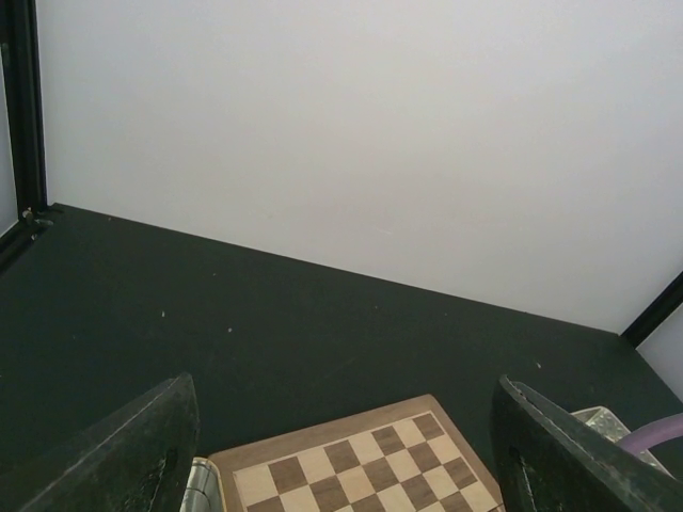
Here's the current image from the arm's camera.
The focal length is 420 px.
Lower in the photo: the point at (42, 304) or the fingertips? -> the fingertips
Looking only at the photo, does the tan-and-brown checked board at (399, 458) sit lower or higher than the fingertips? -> lower
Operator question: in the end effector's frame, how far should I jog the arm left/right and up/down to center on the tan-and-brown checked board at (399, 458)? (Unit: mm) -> right 56 / down 313
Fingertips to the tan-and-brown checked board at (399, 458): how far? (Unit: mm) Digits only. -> 397
